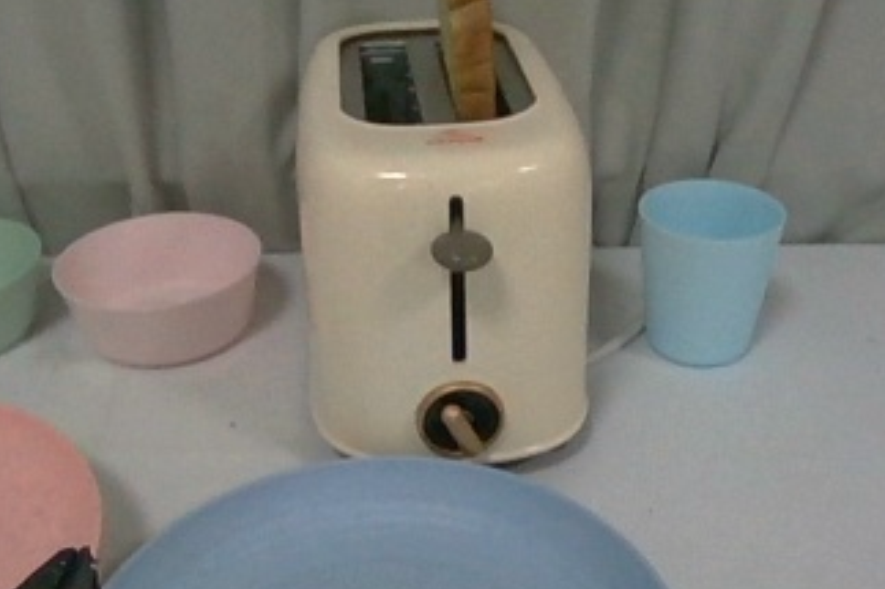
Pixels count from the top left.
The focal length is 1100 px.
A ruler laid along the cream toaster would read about 7.3 inches.
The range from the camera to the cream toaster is 17.7 inches.
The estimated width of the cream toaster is 4.9 inches.
